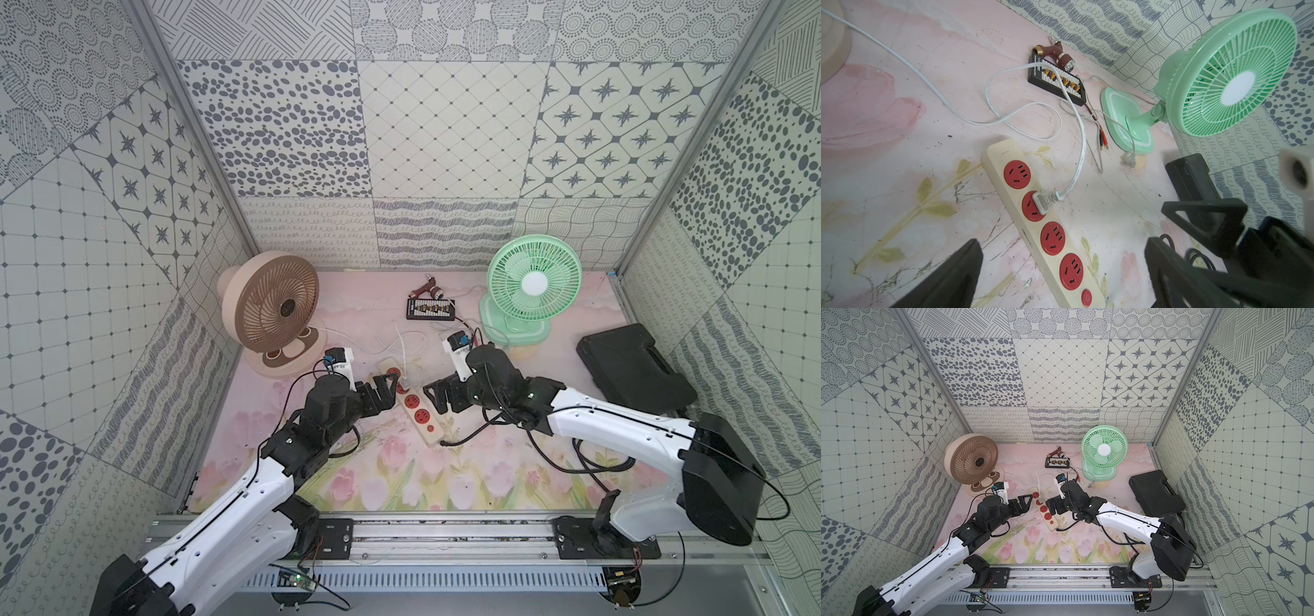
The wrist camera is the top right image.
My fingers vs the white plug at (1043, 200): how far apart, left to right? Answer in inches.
1.0 inches to the left.
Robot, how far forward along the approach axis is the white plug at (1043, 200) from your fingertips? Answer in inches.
Approx. 4.1 inches.
